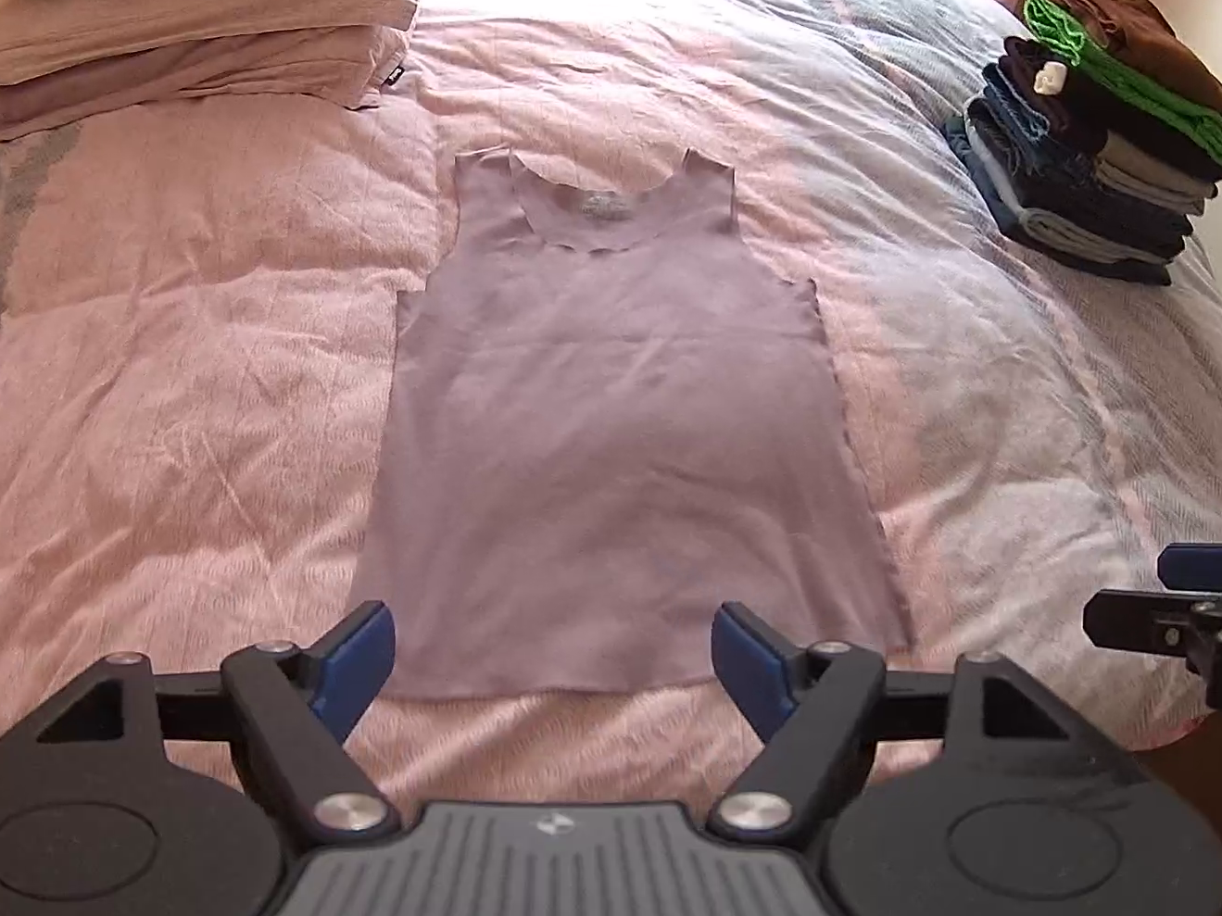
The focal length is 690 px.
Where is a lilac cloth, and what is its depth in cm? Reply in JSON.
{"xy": [617, 445], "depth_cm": 46.1}
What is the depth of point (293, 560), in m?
0.409
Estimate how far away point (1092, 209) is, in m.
0.583
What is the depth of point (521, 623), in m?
0.395
